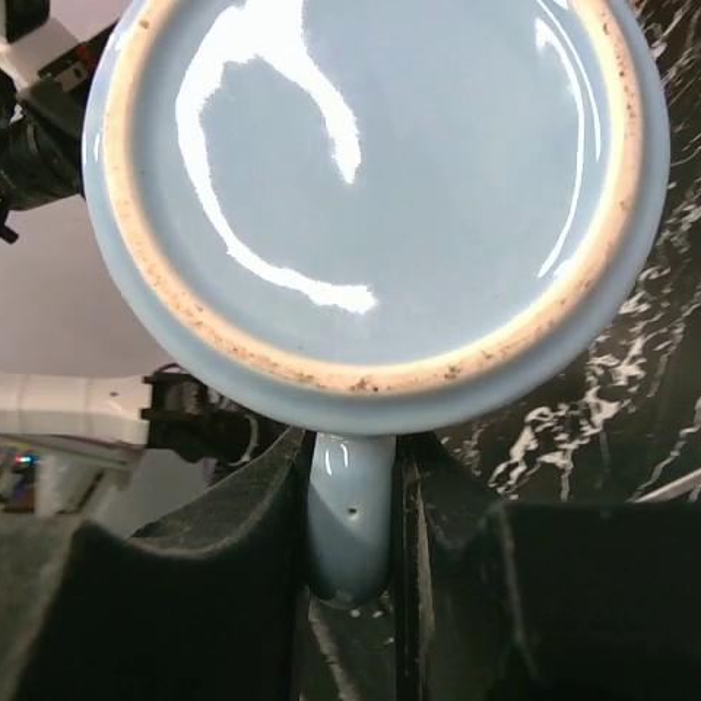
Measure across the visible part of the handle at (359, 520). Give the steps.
Physical span ≈ 1.5 cm
Edges: (309, 518), (390, 522)
Span in the image = √((390 - 309)² + (522 - 518)²) = 81 px
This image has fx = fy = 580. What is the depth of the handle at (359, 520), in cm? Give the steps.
Depth = focal length · physical span / span in the image = 580 · 1.5 / 81 = 10.7 cm
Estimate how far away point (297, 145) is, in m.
0.099
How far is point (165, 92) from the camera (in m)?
0.101
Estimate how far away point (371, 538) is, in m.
0.107
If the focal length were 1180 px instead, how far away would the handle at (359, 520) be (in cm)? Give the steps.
Depth = focal length · physical span / span in the image = 1180 · 1.5 / 81 = 21.9 cm
